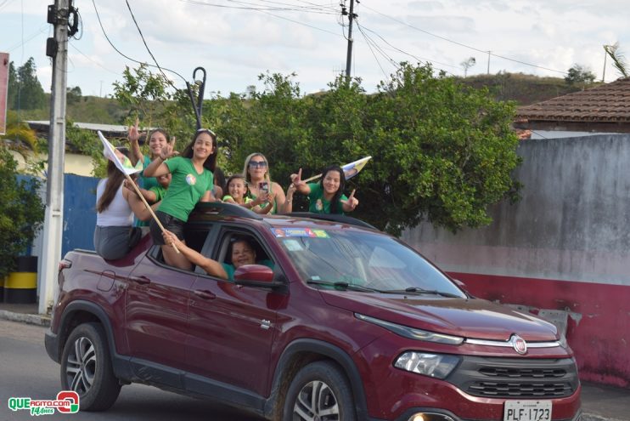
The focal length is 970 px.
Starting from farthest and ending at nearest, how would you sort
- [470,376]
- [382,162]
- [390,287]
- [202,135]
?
[382,162] > [202,135] > [390,287] > [470,376]

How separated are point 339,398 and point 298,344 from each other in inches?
19.9

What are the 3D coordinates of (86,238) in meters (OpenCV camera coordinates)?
(-4.54, 0.56, 19.31)

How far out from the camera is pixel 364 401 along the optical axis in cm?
586

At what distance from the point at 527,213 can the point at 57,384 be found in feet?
20.6

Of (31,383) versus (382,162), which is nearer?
(31,383)

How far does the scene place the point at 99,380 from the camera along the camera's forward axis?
7906 millimetres

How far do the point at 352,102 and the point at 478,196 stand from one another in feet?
6.45

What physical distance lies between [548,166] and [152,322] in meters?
6.47

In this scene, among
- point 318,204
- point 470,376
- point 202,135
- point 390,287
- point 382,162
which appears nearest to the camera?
point 470,376

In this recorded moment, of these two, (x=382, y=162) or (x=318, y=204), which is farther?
(x=382, y=162)

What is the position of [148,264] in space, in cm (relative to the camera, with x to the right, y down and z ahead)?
(-133, 43, 777)

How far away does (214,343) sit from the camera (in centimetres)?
692

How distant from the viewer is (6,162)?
1794 cm

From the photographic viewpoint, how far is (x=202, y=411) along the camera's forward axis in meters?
8.49

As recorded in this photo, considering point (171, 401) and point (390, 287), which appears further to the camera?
point (171, 401)

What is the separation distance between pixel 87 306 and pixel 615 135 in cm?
647

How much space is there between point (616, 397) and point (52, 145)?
32.8 ft

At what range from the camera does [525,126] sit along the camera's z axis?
62.7ft

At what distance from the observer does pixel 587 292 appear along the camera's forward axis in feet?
37.8

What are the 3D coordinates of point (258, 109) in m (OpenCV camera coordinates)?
(-0.78, -1.40, 13.52)

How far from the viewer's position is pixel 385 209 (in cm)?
1245

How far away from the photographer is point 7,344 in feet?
40.8
